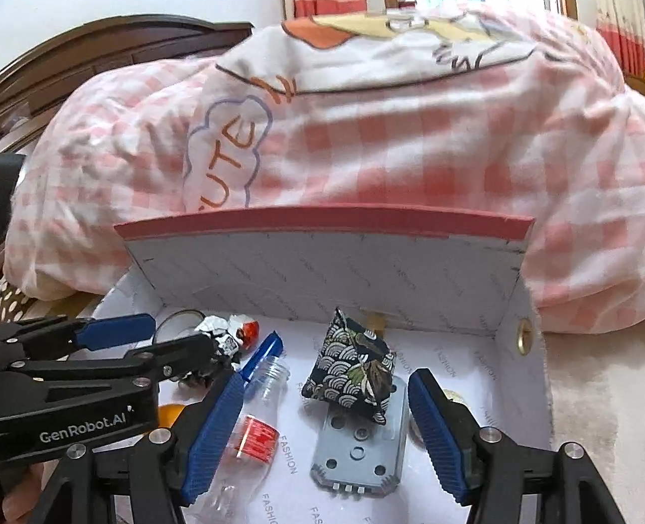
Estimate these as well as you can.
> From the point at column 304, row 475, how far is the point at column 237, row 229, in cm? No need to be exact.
Approximately 14 cm
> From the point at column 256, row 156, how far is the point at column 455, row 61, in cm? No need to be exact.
Approximately 15 cm
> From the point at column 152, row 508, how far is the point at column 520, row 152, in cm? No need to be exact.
Approximately 20 cm
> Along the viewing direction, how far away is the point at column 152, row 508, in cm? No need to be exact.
Approximately 4 cm
